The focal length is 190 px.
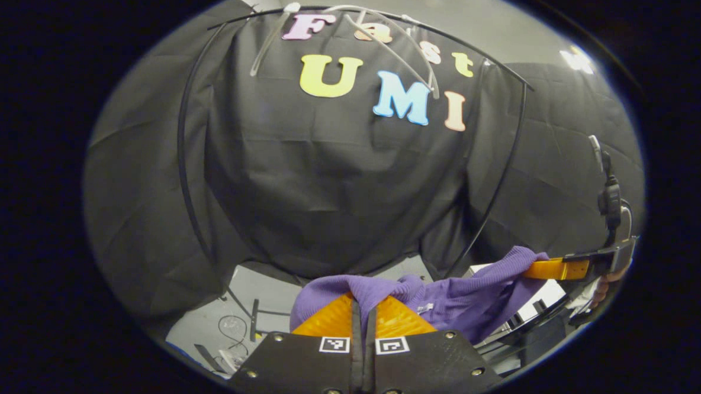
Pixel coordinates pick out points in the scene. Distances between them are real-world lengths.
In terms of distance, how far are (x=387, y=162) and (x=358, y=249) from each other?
0.613 metres

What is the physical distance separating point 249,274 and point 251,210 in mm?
593

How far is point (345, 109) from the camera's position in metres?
0.763

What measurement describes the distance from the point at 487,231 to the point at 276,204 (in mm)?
1364

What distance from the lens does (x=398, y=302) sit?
0.359 ft

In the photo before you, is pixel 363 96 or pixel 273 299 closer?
pixel 363 96

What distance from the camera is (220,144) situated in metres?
0.766

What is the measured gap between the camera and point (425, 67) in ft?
2.315

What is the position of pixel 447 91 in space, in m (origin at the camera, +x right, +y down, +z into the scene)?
(0.504, -0.632, 0.756)

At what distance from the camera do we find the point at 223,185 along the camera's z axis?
87.4 centimetres

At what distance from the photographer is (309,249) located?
43.92 inches

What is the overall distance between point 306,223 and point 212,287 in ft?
2.689

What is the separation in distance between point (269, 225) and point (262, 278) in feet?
1.610

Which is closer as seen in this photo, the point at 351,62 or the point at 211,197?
the point at 351,62

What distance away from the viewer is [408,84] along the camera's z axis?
0.749 metres

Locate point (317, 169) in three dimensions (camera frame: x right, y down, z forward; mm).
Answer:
(-161, -149, 886)

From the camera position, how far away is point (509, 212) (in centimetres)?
90.3

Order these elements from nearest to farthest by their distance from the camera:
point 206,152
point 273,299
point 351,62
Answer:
point 351,62 → point 206,152 → point 273,299

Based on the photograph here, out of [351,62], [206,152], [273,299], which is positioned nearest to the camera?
[351,62]

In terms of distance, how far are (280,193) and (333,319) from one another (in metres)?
0.913

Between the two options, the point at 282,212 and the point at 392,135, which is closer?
the point at 392,135

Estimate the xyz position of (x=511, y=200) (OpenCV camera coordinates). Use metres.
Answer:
(1.012, 0.027, 0.869)

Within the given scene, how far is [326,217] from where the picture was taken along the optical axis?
101.0 centimetres
